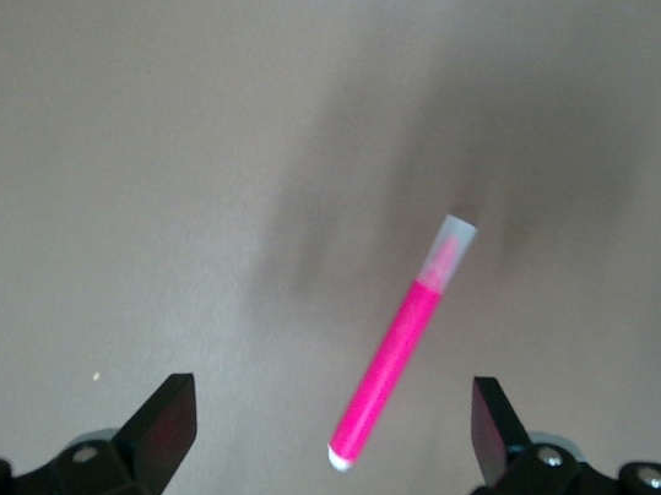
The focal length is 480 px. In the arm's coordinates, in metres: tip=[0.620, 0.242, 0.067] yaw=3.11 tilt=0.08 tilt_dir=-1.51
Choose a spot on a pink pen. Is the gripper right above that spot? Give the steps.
Pink pen: at (404, 343)
Where the gripper would land: (348, 330)
Offset right in the picture ~ 0.028 m
Offset up in the picture ~ -0.005 m
Picture right, in the arm's axes = (cos(yaw), sin(yaw)) = (cos(3.11), sin(3.11)) = (-1.000, 0.032)
Picture up, in the arm's axes = (-sin(yaw), cos(yaw)) = (-0.032, -1.000)
Move = offset right * picture right + offset up * picture up = 0.028 * (-1.000, 0.032) + (-0.005) * (-0.032, -1.000) = (-0.028, 0.006) m
New position = tip + move = (0.620, 0.242) + (-0.028, 0.006) = (0.592, 0.248) m
Distance to move = sqrt((-0.028)**2 + 0.006**2) = 0.029 m
Lined up (within 0.02 m)? 0.029 >= 0.02, so no
